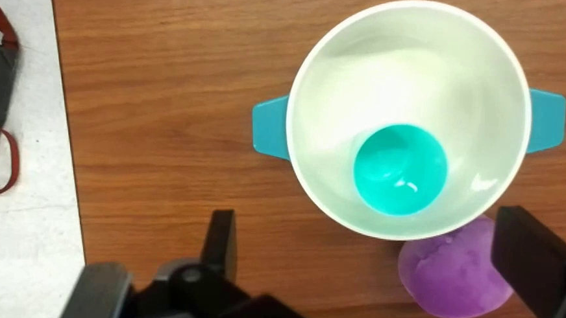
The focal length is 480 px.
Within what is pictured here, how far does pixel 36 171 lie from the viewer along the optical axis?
1097mm

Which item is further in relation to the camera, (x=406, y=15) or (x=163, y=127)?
(x=163, y=127)

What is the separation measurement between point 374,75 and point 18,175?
1.040 metres

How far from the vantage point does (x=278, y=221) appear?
32.0cm

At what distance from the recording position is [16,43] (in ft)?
3.416

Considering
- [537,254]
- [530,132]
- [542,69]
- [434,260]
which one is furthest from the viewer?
[542,69]

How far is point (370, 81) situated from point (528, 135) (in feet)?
0.334

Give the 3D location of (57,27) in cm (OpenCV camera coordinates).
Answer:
(-14.7, -8.6, 31.4)

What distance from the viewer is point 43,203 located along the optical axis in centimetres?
110.6

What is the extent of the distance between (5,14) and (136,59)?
3.046ft

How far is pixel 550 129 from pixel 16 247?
1.194 meters

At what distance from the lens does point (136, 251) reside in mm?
329

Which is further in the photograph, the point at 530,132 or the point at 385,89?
the point at 385,89

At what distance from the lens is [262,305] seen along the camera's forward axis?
9.4 cm

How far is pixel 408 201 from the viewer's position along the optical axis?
0.238 metres

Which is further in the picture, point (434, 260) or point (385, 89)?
point (385, 89)

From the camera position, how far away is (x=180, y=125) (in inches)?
12.43

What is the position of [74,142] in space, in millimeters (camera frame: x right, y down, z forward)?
(-141, -11, 322)

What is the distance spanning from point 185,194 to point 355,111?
0.126 metres

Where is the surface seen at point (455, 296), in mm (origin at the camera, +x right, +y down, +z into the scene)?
(96, 77, 263)

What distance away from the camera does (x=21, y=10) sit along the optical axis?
104.5 centimetres

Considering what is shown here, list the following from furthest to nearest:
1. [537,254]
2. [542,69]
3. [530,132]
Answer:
[542,69], [530,132], [537,254]

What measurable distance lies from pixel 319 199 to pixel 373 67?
102 millimetres
